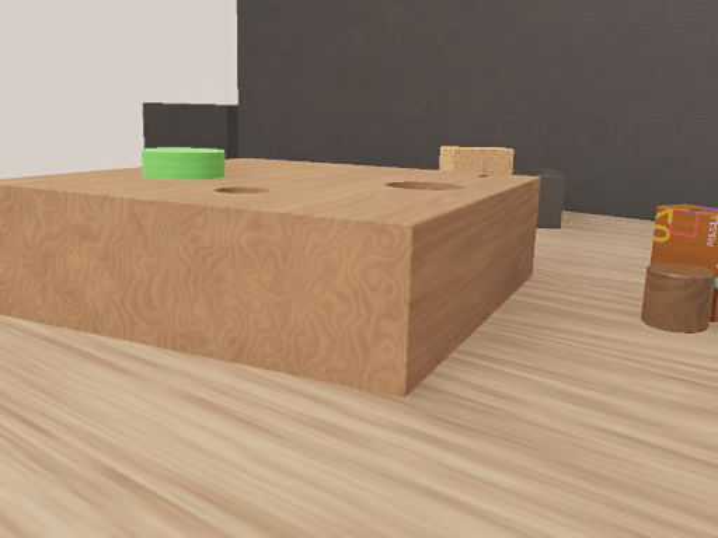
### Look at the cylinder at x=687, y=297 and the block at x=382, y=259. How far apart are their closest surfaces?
Around 0.067 m

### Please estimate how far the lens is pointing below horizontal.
Around 13 deg

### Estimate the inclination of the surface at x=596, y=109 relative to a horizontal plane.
Around 90 deg

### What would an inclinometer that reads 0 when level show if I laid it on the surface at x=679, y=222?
Around 90 deg

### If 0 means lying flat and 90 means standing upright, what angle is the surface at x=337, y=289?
Around 90 deg

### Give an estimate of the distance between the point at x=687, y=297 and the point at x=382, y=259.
Around 0.169 m

